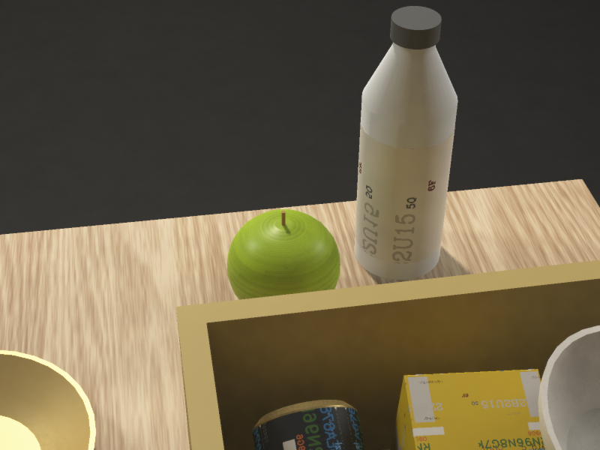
The z-distance from the camera to the bottle at (405,151) is sixty-six centimetres.
The spot at pixel (362,235) sits seventy-two centimetres from the camera.
In the real scene, the bottle at (405,151) and the spot at pixel (227,395) are separated by twenty centimetres, point to point.
The vector from the spot at pixel (514,43) to the spot at pixel (307,268) has a length of one hundred sixty-seven centimetres.
Of the two, the spot at pixel (307,268) and the spot at pixel (514,43), the farther is the spot at pixel (514,43).
Seen from the camera, the spot at pixel (227,395) lies at a depth of fifty-six centimetres.
